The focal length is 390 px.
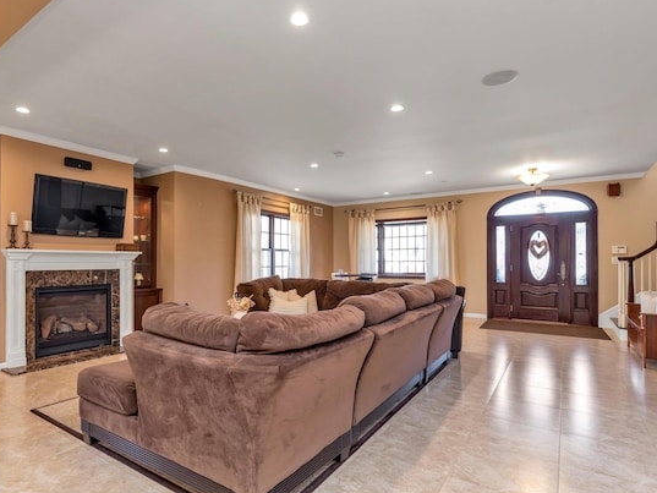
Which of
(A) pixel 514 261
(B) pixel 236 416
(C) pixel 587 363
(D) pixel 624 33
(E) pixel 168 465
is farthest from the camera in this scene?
(A) pixel 514 261

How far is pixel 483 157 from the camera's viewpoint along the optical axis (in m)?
5.54

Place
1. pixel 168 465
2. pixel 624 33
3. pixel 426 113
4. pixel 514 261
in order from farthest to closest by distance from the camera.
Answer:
pixel 514 261 → pixel 426 113 → pixel 624 33 → pixel 168 465

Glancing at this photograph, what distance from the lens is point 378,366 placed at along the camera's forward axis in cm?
261

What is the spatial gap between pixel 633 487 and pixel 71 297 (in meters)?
5.38

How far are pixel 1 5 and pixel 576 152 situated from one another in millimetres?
5996

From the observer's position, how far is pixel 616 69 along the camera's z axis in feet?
9.91

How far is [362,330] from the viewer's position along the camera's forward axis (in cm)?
231

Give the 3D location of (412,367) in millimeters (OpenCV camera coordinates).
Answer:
(708, 1025, 3386)

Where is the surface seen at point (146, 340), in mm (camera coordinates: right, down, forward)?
(-951, 491, 2000)

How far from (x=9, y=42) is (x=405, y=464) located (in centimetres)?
363

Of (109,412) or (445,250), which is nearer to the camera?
(109,412)

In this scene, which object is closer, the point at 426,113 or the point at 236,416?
the point at 236,416

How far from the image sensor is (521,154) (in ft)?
17.8

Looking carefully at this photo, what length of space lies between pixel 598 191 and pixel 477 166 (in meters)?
2.56

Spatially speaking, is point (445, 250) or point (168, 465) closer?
point (168, 465)

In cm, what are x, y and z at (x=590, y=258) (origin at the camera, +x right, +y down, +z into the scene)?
(455, 21, 717)

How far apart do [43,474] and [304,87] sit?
3.12m

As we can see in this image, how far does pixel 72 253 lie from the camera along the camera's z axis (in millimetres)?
4519

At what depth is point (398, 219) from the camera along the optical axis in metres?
9.01

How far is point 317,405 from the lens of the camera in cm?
199

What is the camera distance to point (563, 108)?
3784mm

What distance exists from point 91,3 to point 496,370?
4663 mm
